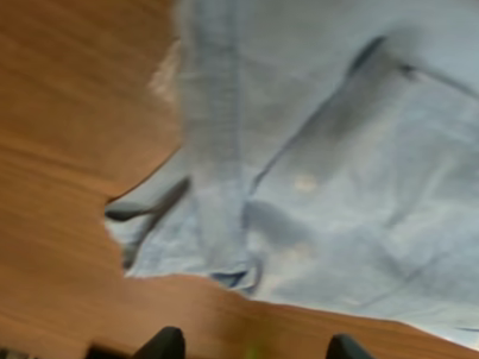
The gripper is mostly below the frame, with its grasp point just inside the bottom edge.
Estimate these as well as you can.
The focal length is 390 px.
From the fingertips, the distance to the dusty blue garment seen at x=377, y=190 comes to 10.8cm.
